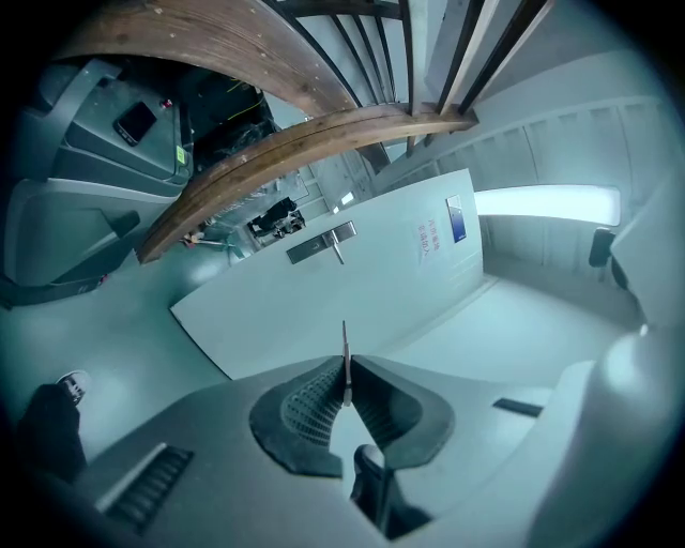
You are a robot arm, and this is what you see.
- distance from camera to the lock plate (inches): 30.1
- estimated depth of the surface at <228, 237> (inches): 67.1
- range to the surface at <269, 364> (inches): 35.5
